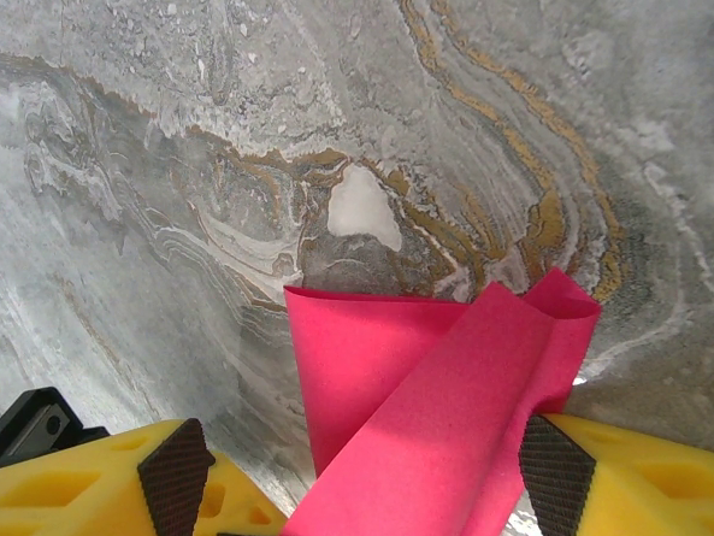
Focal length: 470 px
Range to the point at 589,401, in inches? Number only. 3.3
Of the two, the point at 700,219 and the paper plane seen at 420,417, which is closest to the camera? point at 700,219
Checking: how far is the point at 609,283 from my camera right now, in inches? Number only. 3.0
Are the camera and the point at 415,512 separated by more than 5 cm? Yes.
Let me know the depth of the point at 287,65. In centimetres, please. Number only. 10.8
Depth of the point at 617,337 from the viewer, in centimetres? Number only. 7.8
